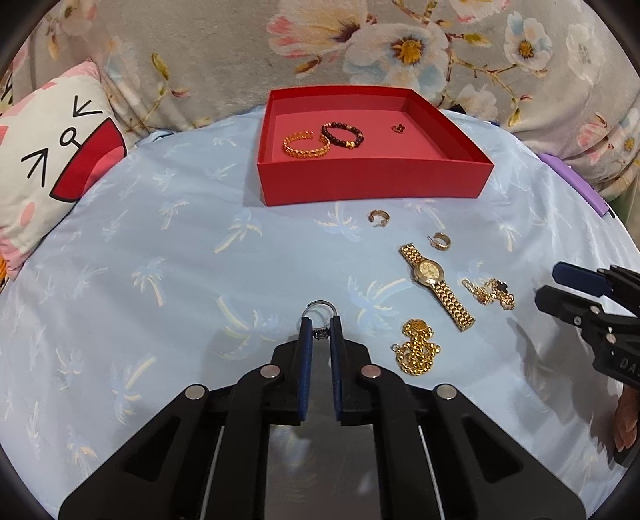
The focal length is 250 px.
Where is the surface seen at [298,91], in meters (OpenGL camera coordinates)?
(-0.035, 0.271, -0.329)

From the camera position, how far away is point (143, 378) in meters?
0.110

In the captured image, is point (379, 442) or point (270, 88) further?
point (270, 88)

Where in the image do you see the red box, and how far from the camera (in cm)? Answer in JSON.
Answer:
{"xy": [371, 180], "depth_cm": 21.0}

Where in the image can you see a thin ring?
[319,307]

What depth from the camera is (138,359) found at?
11.8cm

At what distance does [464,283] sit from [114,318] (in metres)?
0.270

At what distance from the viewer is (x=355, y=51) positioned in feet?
1.091

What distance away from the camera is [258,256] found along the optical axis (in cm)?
18.1

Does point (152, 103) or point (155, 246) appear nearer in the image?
point (155, 246)

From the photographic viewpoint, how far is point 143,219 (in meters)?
0.218

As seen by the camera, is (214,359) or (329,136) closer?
(214,359)

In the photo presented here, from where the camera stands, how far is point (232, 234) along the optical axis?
198 mm

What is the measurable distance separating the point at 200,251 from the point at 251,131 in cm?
25.2

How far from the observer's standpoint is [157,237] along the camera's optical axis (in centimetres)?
19.7

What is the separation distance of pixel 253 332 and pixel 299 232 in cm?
9.2

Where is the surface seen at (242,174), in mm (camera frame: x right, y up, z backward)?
(-91, 100, -266)

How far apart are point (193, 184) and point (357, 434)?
29.0cm

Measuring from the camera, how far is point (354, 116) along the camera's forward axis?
1.139 feet
